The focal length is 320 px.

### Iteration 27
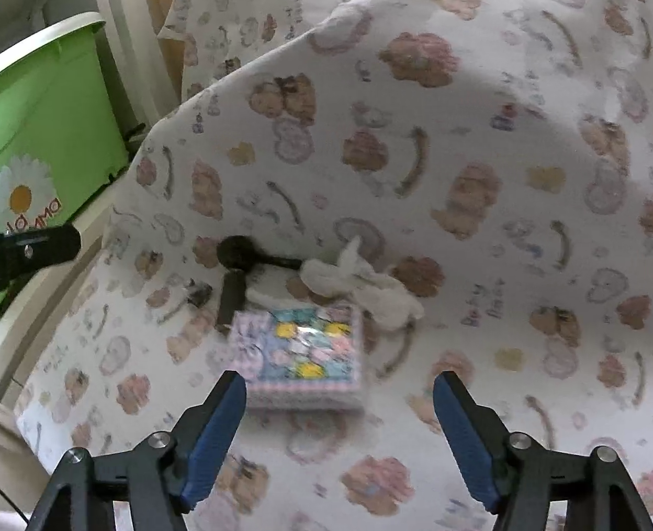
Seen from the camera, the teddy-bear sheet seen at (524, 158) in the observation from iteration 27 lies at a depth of 12.4 cm.

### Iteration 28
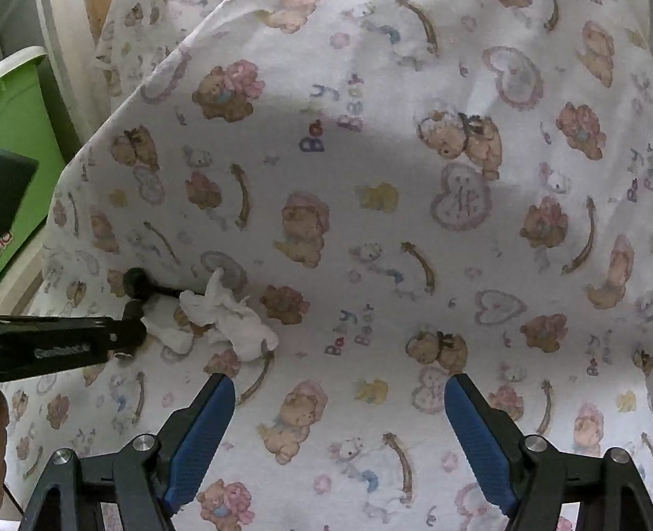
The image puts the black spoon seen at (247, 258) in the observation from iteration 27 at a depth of 23.6 cm.
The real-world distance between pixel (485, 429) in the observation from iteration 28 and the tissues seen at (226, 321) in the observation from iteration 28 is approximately 15.9 cm.
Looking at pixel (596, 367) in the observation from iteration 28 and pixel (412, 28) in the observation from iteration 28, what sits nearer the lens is pixel (412, 28) in the observation from iteration 28.
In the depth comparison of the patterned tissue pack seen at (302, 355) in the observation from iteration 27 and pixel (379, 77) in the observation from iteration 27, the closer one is pixel (379, 77) in the observation from iteration 27.
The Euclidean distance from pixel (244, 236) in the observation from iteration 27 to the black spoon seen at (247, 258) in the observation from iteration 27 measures 1.7 cm.
